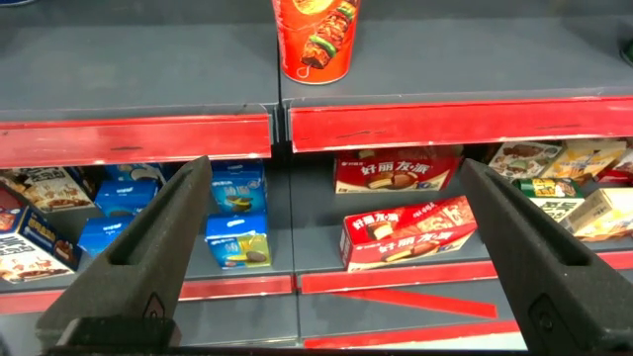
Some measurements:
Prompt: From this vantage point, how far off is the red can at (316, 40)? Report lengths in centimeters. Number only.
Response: 26.2

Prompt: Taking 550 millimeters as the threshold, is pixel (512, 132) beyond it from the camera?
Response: no

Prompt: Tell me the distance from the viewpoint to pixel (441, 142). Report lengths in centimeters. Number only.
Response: 30.9

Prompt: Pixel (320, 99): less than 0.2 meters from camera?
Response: no

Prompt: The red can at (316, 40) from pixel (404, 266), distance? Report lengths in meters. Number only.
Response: 0.509

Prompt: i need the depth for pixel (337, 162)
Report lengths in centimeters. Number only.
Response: 65.7

